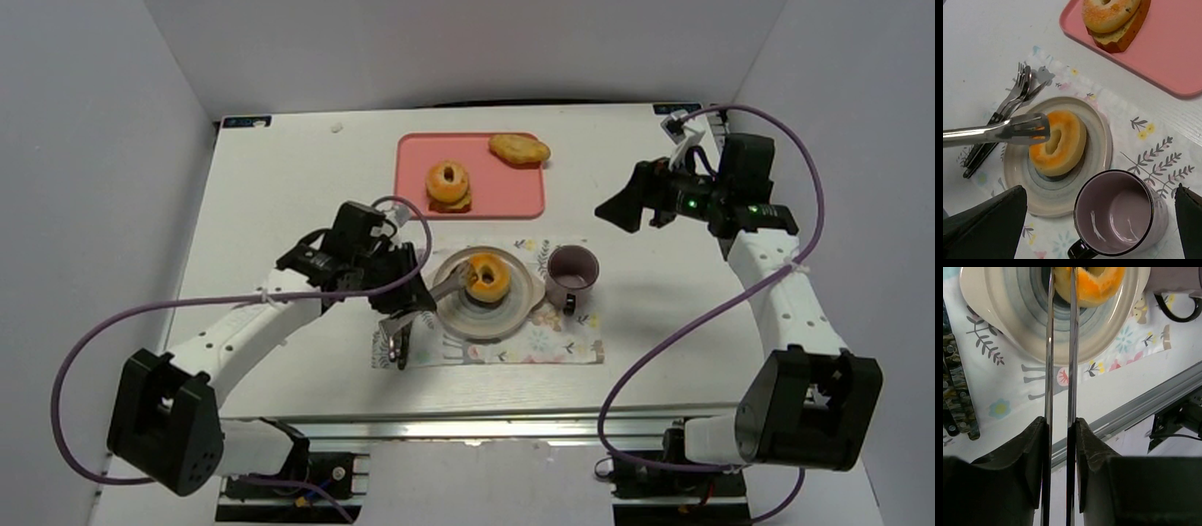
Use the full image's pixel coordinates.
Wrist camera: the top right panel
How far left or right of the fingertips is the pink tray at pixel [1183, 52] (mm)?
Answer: Right: 105 mm
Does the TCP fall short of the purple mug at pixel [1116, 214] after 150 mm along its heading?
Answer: No
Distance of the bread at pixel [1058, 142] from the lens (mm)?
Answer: 394 mm
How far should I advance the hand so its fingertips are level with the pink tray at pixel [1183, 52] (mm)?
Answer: 286 mm
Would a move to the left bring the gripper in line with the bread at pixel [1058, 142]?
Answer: Yes
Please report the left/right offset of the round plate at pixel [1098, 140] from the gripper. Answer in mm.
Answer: Left: 15 mm
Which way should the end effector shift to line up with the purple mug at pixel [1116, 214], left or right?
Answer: Right
